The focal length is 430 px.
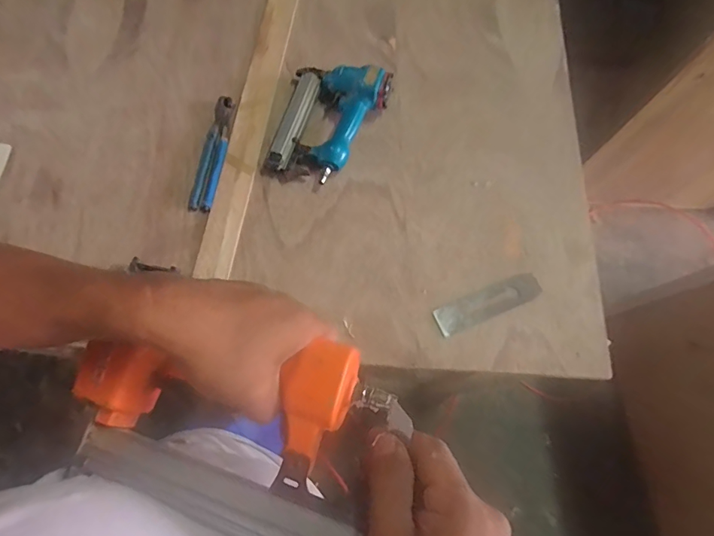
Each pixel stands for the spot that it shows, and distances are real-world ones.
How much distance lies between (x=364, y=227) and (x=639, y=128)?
0.911 m

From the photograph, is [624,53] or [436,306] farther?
[624,53]

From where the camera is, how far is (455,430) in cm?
128.8

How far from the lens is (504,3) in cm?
85.9

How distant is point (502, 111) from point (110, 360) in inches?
28.61

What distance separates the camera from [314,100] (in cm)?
77.0

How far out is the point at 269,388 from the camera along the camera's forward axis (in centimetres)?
26.1

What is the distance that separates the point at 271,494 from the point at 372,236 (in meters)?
0.476

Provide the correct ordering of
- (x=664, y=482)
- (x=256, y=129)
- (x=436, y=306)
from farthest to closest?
(x=664, y=482), (x=256, y=129), (x=436, y=306)

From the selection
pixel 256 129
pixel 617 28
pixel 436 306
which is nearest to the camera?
pixel 436 306

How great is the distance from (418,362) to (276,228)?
0.307 meters

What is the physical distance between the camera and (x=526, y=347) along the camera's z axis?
657 millimetres

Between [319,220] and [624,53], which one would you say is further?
[624,53]

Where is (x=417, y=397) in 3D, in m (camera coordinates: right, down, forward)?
(0.178, 0.388, 1.315)

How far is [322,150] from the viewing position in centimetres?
72.2

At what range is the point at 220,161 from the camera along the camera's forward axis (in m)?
0.732

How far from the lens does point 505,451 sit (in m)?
1.437

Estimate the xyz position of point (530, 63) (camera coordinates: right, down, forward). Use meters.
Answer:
(0.309, -0.367, 0.809)

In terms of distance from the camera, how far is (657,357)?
120.2cm

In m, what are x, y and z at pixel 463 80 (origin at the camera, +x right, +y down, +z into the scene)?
(0.191, -0.339, 0.806)

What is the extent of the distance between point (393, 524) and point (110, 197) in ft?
2.309

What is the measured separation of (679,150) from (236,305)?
4.644 ft

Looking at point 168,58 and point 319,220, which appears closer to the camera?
point 319,220
